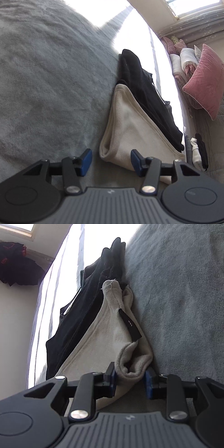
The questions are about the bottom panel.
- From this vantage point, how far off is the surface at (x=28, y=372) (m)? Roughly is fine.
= 1.12
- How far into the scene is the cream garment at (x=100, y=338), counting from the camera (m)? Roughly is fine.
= 0.20
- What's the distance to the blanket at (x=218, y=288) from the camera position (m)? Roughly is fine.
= 0.10
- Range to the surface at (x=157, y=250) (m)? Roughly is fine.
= 0.17
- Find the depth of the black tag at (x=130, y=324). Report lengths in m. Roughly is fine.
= 0.15
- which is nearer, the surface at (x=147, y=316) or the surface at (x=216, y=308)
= surface at (x=216, y=308)
